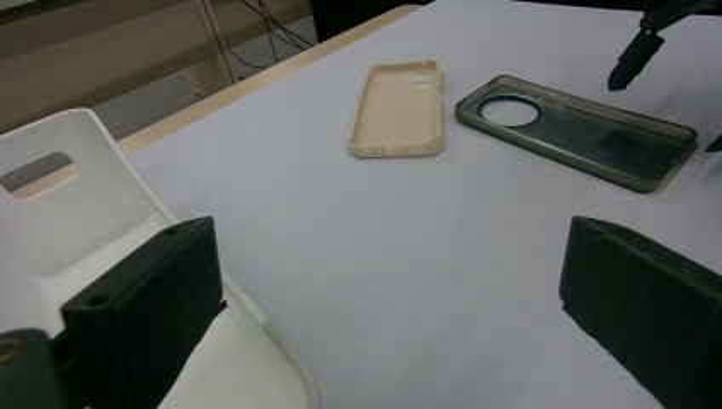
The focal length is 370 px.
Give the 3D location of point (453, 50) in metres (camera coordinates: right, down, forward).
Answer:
(0.116, -0.193, 0.460)

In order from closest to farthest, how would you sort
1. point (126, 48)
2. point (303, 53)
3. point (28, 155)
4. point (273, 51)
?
point (28, 155), point (303, 53), point (126, 48), point (273, 51)

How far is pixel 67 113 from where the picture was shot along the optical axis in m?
0.239

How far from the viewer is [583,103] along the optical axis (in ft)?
1.098

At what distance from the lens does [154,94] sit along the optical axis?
7.370 feet

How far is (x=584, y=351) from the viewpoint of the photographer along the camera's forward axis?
7.15 inches

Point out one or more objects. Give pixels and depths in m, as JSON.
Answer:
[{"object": "beige case", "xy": [401, 106], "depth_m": 0.380}]

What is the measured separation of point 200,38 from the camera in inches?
61.08

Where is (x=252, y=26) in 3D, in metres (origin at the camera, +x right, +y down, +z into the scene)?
(-0.486, -0.804, 1.657)

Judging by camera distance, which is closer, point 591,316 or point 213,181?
point 591,316

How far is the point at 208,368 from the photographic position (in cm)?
20.3

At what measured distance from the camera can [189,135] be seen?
1.310 ft

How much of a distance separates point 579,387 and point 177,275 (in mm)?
183

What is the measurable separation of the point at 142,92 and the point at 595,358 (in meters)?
2.700

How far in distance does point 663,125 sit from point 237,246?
348 mm

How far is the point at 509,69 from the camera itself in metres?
0.407

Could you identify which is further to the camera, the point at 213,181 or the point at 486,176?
the point at 213,181

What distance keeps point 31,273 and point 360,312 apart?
0.780 feet
